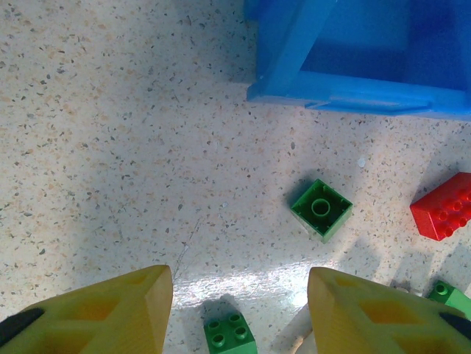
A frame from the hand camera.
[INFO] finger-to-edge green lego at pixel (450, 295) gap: 26.3 centimetres.
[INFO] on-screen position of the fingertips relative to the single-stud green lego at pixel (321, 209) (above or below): Below.
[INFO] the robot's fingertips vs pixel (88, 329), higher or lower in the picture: Higher.
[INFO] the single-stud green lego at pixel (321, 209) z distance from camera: 20.9 centimetres.
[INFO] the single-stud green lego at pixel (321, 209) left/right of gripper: Right.
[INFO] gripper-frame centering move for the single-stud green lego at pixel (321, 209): Right by 5.9 centimetres and down by 4.4 centimetres.
